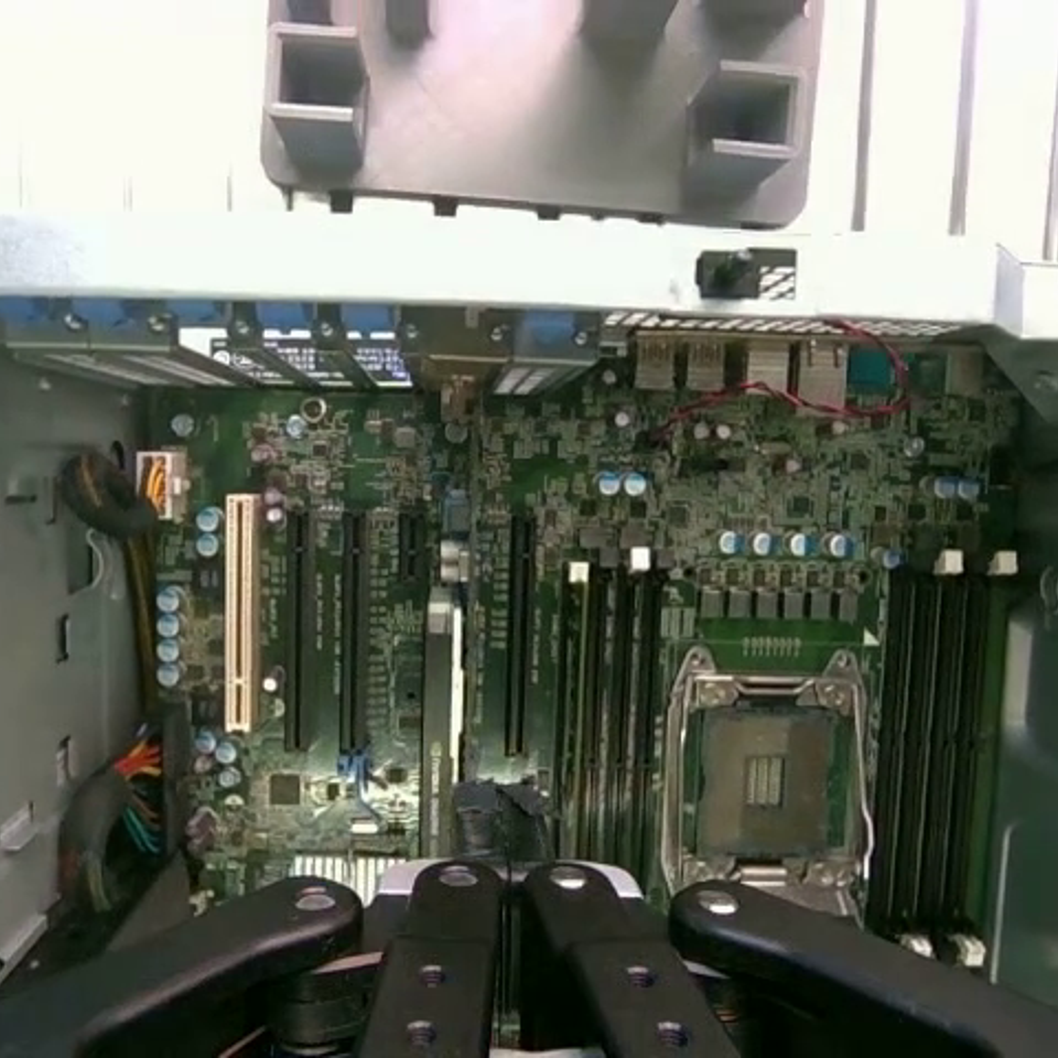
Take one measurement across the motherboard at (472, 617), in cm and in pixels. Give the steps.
Physical size ≈ 28.4 cm
Edges: (158, 610), (922, 629)
Size in pixels = √((922 - 158)² + (629 - 610)²) = 764 px
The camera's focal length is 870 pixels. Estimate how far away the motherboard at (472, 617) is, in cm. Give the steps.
Depth = focal length · physical size / size in pixels = 870 · 28.4 / 764 = 32.3 cm
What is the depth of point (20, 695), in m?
0.239
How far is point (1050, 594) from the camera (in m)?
0.308
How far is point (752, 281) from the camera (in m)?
0.170
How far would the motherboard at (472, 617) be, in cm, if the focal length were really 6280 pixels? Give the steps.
Depth = focal length · physical size / size in pixels = 6280 · 28.4 / 764 = 233.4 cm
